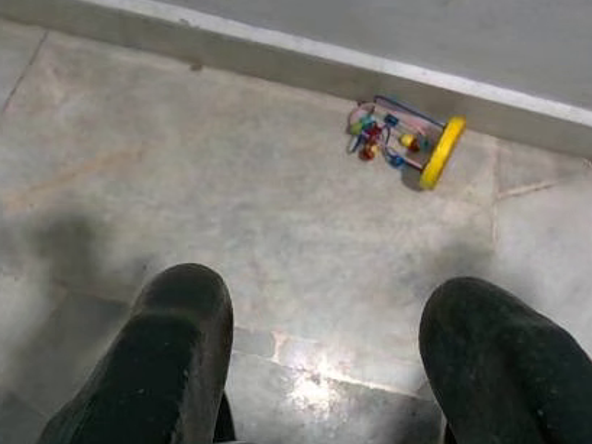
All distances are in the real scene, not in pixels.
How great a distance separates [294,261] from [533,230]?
0.290 meters

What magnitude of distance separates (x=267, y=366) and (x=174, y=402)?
597mm

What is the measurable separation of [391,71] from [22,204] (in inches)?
16.85

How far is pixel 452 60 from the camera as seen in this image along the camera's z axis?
608mm

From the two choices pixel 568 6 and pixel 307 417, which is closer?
pixel 568 6

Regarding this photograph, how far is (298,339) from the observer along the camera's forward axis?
2.133ft

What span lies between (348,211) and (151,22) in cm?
29.8

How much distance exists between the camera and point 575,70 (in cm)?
58.3

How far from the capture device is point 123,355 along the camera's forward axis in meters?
0.067

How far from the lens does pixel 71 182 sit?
66.0 cm

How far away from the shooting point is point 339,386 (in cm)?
64.4

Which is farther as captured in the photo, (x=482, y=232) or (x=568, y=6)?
(x=482, y=232)

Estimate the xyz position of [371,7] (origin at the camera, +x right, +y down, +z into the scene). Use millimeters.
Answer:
(69, -197, 553)

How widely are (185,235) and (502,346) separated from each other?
1.982 ft

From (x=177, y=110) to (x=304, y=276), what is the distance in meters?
0.242

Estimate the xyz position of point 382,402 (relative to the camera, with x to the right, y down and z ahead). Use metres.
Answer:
(0.096, 0.200, 0.646)

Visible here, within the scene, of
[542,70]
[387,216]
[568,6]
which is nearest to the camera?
[568,6]

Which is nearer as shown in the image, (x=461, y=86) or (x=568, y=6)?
(x=568, y=6)

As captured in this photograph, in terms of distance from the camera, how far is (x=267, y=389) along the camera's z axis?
635 mm

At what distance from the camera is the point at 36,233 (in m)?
0.644

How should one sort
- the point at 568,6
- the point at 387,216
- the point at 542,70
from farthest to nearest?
the point at 387,216 → the point at 542,70 → the point at 568,6

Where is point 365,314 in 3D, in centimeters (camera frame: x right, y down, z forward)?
(7.8, 10.5, 66.4)

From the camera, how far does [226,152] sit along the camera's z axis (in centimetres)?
68.5
